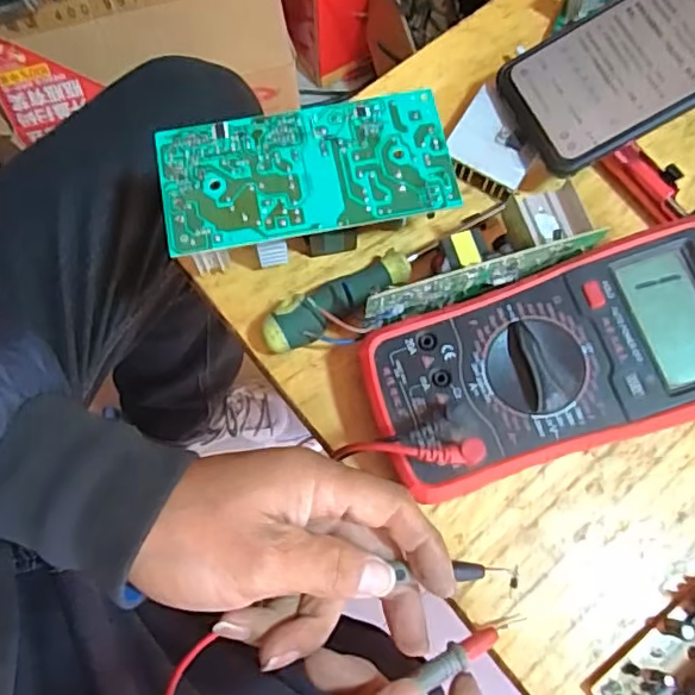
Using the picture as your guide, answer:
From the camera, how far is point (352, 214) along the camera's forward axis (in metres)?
0.333

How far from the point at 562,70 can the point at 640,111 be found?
0.163 ft

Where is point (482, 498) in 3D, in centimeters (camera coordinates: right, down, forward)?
(6.8, 7.6, 33.7)

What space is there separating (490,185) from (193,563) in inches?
10.13

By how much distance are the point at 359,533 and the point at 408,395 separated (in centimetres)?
6.8

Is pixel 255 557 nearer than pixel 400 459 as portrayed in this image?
Yes

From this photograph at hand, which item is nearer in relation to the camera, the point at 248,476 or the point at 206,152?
the point at 248,476

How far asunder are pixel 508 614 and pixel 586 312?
14.9 cm

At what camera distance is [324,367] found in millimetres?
356

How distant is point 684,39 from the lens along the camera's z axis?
0.347 metres

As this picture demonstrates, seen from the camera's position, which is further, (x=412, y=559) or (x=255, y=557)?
(x=412, y=559)

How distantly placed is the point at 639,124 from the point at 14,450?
0.332 meters

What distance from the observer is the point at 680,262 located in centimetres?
31.8

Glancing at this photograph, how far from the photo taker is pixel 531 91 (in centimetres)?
36.9

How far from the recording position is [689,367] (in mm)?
308

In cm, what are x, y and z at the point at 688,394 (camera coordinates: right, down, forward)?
(15.3, 2.1, 30.1)

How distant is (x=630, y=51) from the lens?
1.161 feet

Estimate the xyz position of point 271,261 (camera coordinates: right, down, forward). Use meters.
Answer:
(-0.041, -0.046, 0.358)

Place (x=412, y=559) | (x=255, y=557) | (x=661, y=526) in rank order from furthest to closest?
1. (x=661, y=526)
2. (x=412, y=559)
3. (x=255, y=557)

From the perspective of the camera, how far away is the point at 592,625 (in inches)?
12.56

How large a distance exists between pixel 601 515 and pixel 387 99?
0.793 ft

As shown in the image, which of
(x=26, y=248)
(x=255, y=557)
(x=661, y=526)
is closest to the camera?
(x=255, y=557)

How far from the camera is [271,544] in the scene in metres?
0.259
